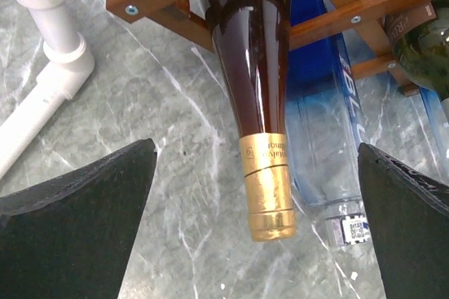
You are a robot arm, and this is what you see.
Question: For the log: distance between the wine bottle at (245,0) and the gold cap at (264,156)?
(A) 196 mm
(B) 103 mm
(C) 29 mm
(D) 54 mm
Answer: (B) 103 mm

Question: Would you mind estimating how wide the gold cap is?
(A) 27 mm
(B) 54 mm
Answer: (A) 27 mm

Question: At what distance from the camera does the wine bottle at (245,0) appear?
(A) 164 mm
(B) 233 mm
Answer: (B) 233 mm

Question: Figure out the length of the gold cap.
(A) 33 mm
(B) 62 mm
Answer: (B) 62 mm

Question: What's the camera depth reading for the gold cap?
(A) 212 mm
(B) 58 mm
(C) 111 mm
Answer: (A) 212 mm

